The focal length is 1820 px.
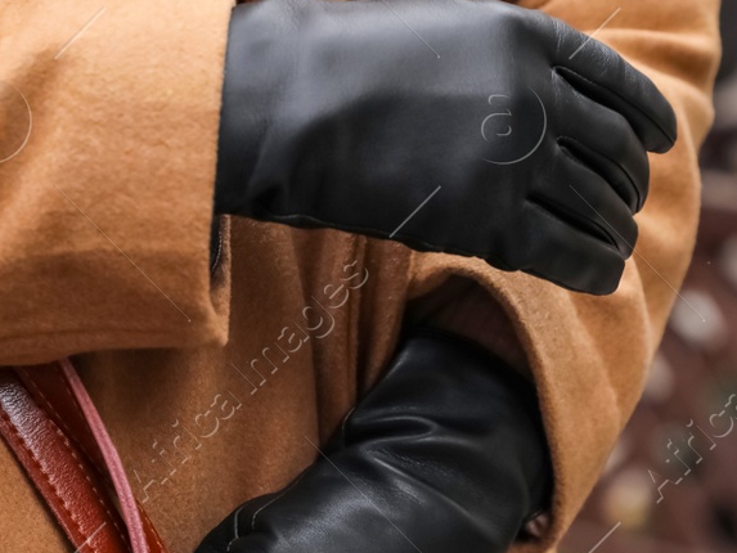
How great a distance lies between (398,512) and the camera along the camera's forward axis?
110cm

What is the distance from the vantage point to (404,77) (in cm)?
102

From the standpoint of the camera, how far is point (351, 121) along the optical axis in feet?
3.29

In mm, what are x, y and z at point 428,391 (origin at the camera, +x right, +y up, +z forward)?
(38, -74, 1163)

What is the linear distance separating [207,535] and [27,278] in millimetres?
268

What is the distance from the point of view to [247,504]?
1176 mm

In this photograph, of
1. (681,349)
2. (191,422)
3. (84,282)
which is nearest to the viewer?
(84,282)

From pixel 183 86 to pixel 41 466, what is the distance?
0.81ft

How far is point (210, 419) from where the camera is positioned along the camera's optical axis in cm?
117

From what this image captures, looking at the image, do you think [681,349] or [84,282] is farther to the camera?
[681,349]

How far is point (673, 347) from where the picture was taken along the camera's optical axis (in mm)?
4234

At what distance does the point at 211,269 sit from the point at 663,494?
3300 millimetres

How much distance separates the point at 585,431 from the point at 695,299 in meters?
3.07

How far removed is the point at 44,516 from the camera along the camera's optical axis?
107cm

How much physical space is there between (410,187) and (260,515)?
0.75 feet

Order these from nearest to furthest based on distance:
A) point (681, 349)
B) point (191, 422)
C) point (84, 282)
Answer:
point (84, 282) < point (191, 422) < point (681, 349)

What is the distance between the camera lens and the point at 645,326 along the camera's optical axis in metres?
1.30

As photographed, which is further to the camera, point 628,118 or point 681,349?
point 681,349

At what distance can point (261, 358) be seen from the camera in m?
1.19

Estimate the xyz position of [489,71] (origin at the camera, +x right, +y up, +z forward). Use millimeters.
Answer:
(67, 114, 1027)

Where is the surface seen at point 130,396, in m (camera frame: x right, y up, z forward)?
(-0.15, -0.08, 1.14)

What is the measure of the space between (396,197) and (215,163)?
0.11 metres
